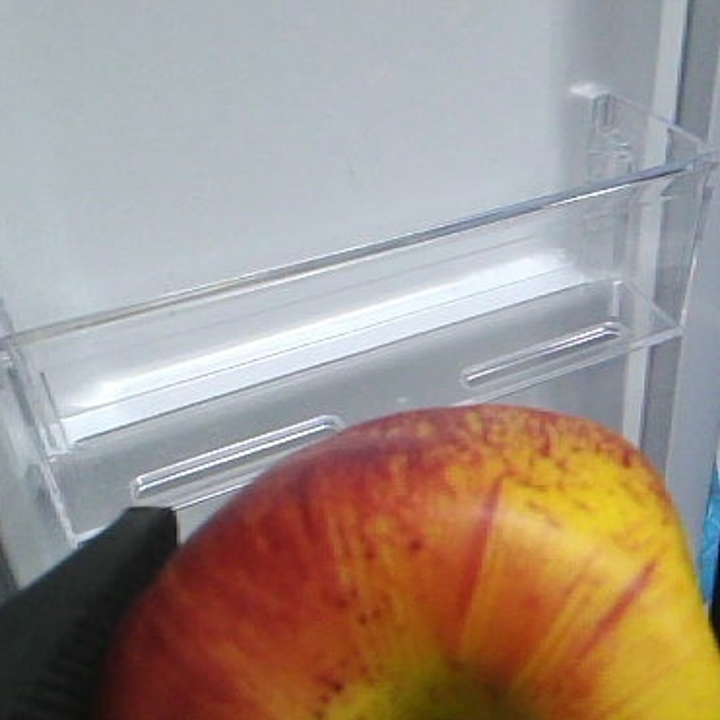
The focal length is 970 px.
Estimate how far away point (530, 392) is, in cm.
48.0
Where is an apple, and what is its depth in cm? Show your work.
Pixel: (437, 629)
Edge pixels: (127, 621), (707, 621)
Size in the image = 707 - 127 = 580 px
Real size: about 5.5 cm
Distance = focal length * real size / size in the image = 970 * 5.5 / 580 = 9.2 cm
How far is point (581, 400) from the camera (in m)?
0.49
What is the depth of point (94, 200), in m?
0.34
